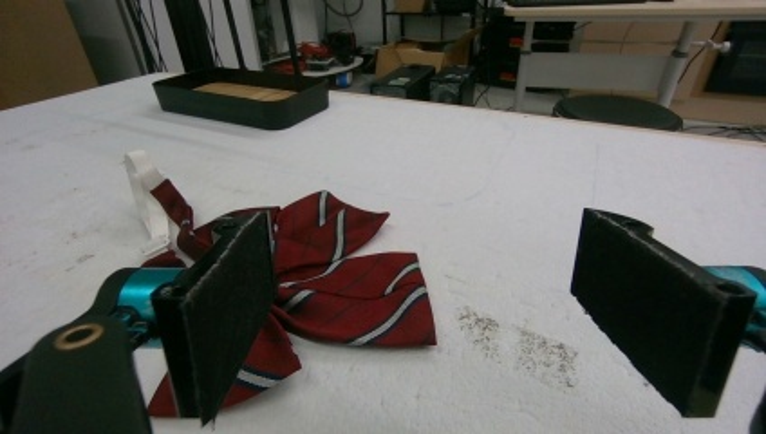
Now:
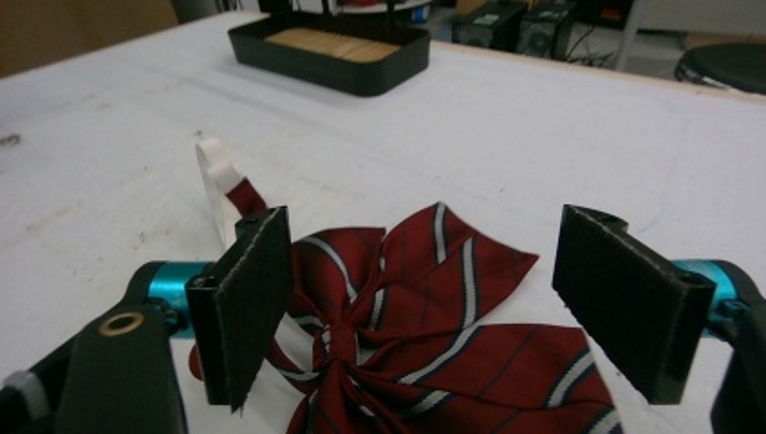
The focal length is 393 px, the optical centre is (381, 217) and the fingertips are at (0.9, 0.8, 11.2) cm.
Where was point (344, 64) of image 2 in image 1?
[252, 103]
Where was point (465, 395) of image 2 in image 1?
[327, 292]
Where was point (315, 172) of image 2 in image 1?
[229, 182]
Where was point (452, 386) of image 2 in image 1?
[319, 287]
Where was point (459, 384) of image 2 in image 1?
[324, 287]
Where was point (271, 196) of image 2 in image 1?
[191, 199]
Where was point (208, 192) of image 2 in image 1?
[135, 197]
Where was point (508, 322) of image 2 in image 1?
[366, 254]
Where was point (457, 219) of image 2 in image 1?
[335, 199]
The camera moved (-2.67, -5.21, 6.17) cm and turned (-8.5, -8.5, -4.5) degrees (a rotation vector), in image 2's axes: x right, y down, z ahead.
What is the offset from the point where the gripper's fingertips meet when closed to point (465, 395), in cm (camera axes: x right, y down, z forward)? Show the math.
Same point in image 1: (327, 292)
Lens distortion: small
With the camera's turn undone = (327, 292) rotated by (8.5, 8.5, 4.5) degrees = (383, 230)
Parallax in y = 230 − 395 = -165 px
Pixels from centre = 230 − 217 = 13 px
Depth = (focal length × move down − pixels from centre × move ahead) ÷ parallax = (393 × (-5.21) − 13 × 6.17) ÷ (-165) = (-2047.53 − 80.21) ÷ (-165) = -2127.74 ÷ (-165) = 12.9 cm
Right of the camera = (x − centre x) × depth ÷ focal length = (465 − 381) × 12.9 ÷ 393 = 2.8 cm
Down from the camera = (y − centre y) × depth ÷ focal length = (395 − 217) × 12.9 ÷ 393 = 5.8 cm
From the fingertips = (right, down, depth) − fingertips = (2.8, 5.8, 12.9) − (0.9, 0.8, 11.2) = (1.9, 5.0, 1.7) cm
Between the fingers? no
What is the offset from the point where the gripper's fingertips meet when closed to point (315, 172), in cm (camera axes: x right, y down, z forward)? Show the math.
Same point in image 1: (229, 182)
Lens distortion: small
With the camera's turn undone = (229, 182) rotated by (8.5, 8.5, 4.5) degrees = (295, 115)
Parallax in y = 115 − 172 = -57 px
Pixels from centre = 115 − 217 = -102 px
Depth = (focal length × move down − pixels from centre × move ahead) ÷ parallax = (393 × (-5.21) − (-102) × 6.17) ÷ (-57) = (-2047.53 − (-629.34)) ÷ (-57) = -1418.19 ÷ (-57) = 24.9 cm
Right of the camera = (x − centre x) × depth ÷ focal length = (315 − 381) × 24.9 ÷ 393 = -4.2 cm
Down from the camera = (y − centre y) × depth ÷ focal length = (172 − 217) × 24.9 ÷ 393 = -2.9 cm
From the fingertips = (right, down, depth) − fingertips = (-4.2, -2.9, 24.9) − (0.9, 0.8, 11.2) = (-5.1, -3.7, 13.7) cm
Between the fingers? no
